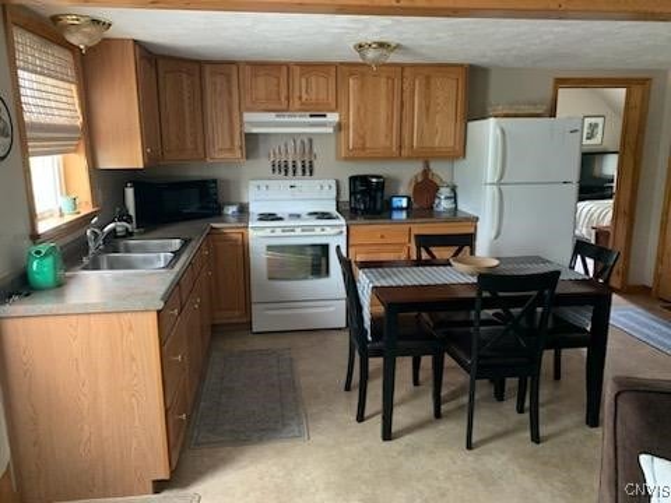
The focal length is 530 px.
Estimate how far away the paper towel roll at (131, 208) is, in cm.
388.3
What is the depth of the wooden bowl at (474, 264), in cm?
299.0
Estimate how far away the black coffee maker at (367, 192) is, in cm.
445.3
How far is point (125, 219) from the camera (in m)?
3.533
